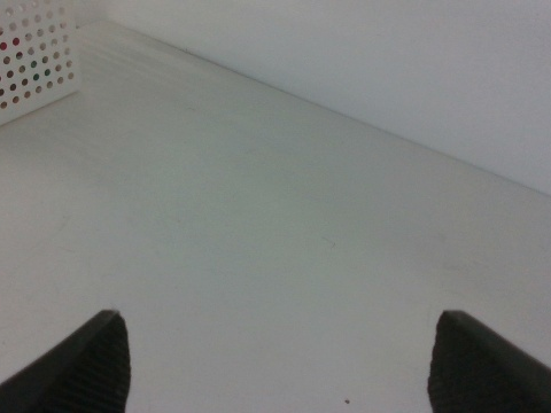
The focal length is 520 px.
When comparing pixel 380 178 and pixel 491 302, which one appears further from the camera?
pixel 380 178

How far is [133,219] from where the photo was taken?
490mm

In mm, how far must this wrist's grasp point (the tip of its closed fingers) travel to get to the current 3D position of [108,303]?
331

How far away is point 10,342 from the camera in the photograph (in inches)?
15.13

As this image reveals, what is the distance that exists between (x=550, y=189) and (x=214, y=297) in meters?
0.375

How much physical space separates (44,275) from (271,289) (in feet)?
0.631

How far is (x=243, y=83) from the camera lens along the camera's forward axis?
702 millimetres

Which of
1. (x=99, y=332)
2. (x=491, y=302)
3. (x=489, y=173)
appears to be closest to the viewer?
(x=99, y=332)

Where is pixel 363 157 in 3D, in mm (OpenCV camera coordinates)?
(98, -55, 587)

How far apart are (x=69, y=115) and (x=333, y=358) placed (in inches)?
16.88

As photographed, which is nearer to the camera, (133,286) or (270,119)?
(133,286)

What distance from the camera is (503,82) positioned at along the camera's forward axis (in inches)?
20.85

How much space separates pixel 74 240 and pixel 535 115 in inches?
18.14

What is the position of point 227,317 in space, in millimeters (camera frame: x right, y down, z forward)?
(-38, 88, 414)

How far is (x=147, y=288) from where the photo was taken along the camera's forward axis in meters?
0.430

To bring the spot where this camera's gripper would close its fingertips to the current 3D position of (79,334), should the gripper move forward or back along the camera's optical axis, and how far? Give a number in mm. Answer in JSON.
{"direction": "back", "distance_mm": 19}

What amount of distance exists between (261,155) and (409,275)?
0.702 feet

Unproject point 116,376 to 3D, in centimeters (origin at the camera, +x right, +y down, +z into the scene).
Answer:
(-3.3, 3.5, 10.7)

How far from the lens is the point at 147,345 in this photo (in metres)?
0.389

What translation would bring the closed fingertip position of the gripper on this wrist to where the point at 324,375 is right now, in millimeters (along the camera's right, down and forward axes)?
(33, 92, 262)

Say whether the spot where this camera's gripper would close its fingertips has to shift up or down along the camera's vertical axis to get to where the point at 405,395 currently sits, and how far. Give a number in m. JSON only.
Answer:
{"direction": "down", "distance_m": 0.102}

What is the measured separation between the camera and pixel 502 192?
1.825ft

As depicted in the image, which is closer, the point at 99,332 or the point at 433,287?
the point at 99,332

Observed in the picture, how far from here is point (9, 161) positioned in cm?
54.4

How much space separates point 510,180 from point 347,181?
178 millimetres

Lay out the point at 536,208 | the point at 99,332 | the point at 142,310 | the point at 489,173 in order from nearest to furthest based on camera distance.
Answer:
the point at 99,332
the point at 142,310
the point at 536,208
the point at 489,173

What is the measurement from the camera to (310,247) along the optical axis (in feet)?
1.561
